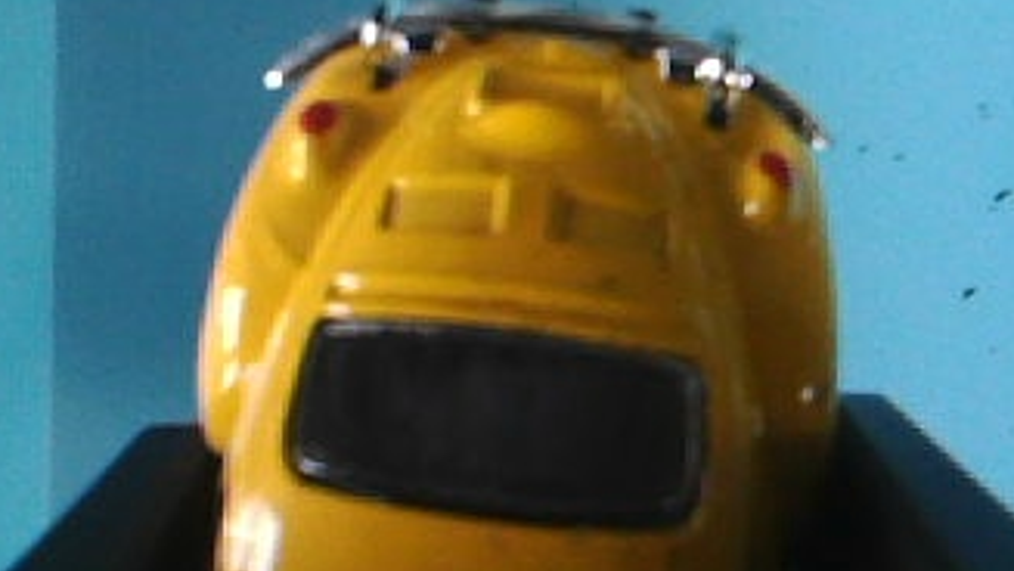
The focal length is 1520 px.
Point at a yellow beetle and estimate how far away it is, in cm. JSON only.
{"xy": [522, 314], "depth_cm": 9.2}
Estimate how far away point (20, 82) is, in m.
0.264
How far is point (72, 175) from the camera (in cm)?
26.6
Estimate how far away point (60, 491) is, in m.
0.258
